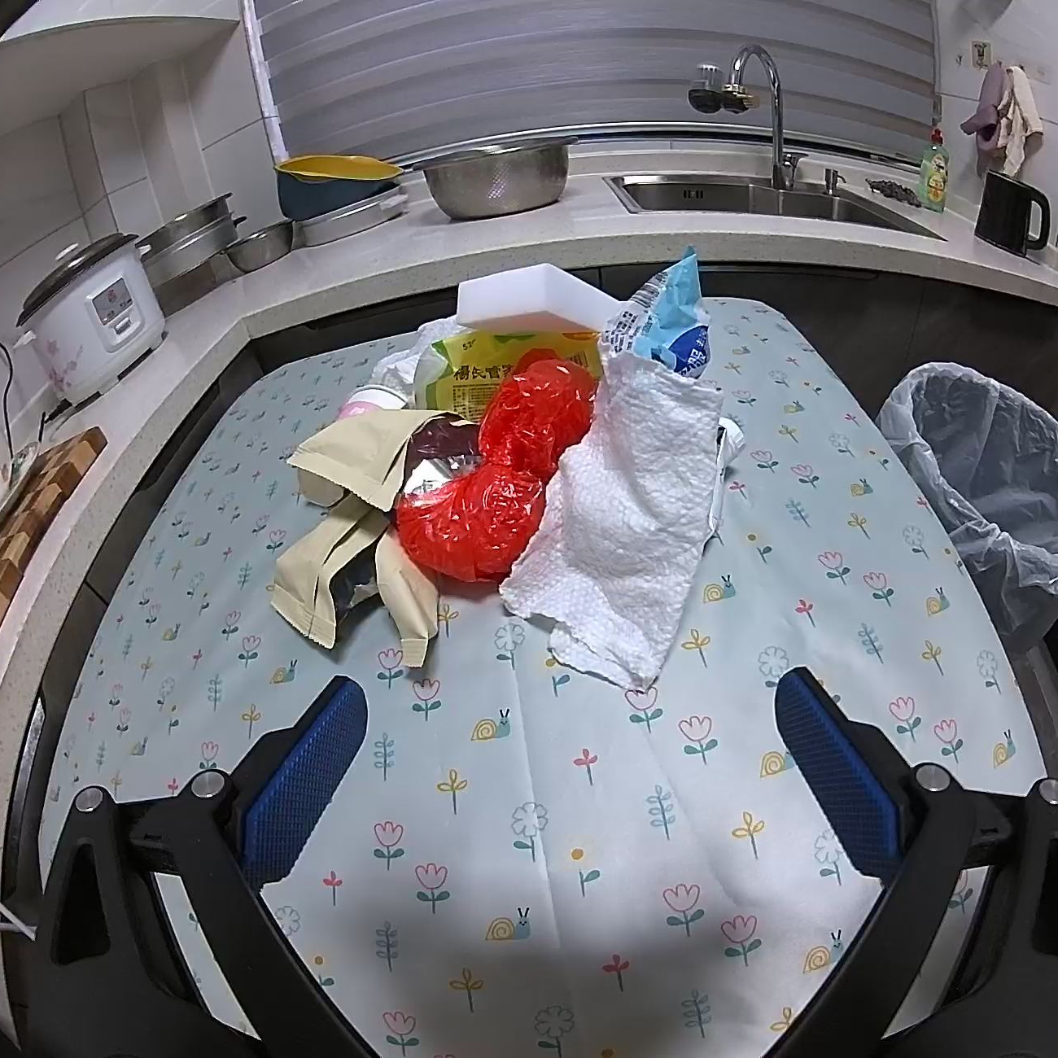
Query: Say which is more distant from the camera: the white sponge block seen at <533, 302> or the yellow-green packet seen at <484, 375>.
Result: the yellow-green packet
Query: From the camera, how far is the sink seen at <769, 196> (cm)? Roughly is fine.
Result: about 85 cm
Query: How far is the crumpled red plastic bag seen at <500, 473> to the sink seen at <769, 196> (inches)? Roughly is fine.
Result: about 40 in
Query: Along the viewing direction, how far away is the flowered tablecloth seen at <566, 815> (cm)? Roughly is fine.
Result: about 20 cm
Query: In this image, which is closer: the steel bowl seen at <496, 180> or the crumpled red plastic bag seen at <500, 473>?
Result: the crumpled red plastic bag
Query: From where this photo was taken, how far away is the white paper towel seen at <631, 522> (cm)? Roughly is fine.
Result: about 24 cm
